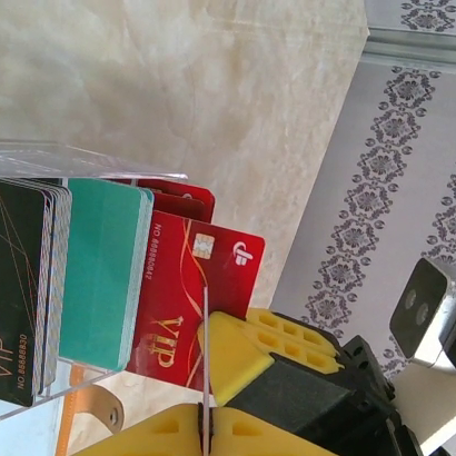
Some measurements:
which way does the red credit card near (191, 255) need to move to get to the teal credit card near (112, 211)? left or right?
left
Quick one: down or up in the image to get the gripper clear of the teal credit card near (112, 211)?
down
If the gripper were moved 20 cm forward, would its fingertips pass beyond the teal credit card near (112, 211)? (yes/no)
Yes.
